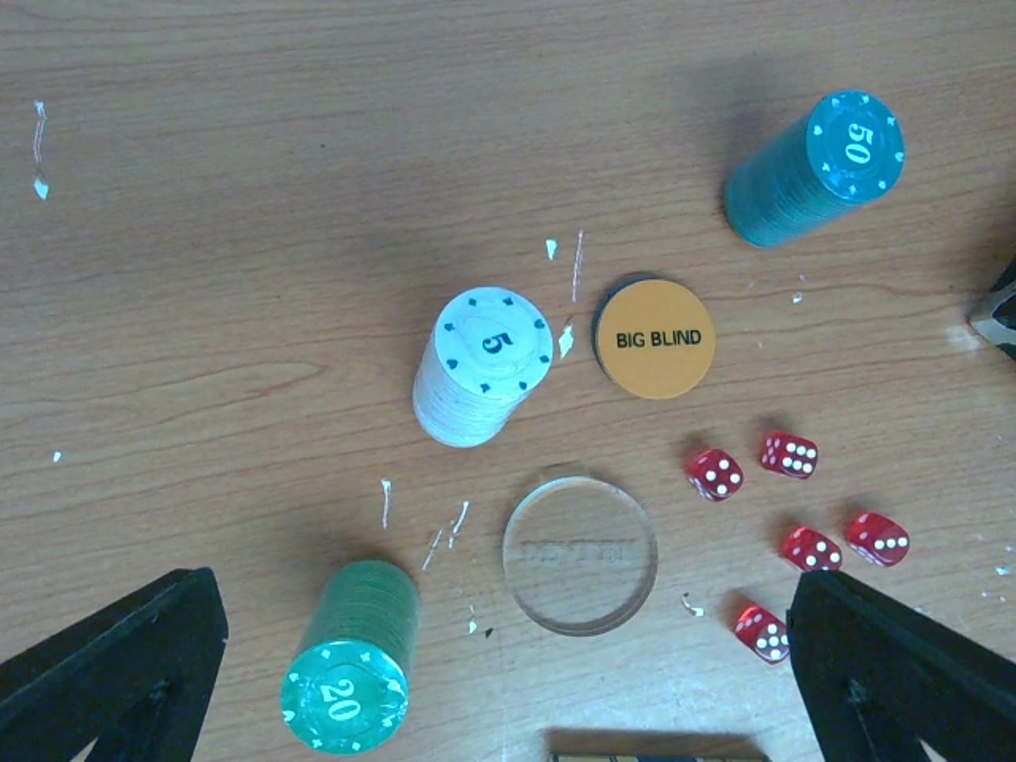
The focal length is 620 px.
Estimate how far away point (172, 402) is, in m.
0.244
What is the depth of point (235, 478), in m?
0.244
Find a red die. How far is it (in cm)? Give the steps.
Position in the image: (877, 535)
Edges: (865, 558), (889, 521)
Span in the image = sqrt((889 - 865)^2 + (558 - 521)^2) = 44 px
True span ≈ 1.8 cm
Depth = focal length * true span / span in the image = 620 * 1.8 / 44 = 25.4 cm
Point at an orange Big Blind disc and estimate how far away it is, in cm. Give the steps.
Position in the image: (654, 337)
Edges: (594, 339), (715, 339)
Span in the image = 715 - 594 = 121 px
True span ≈ 4.9 cm
Depth = focal length * true span / span in the image = 620 * 4.9 / 121 = 25.1 cm
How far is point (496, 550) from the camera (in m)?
0.248
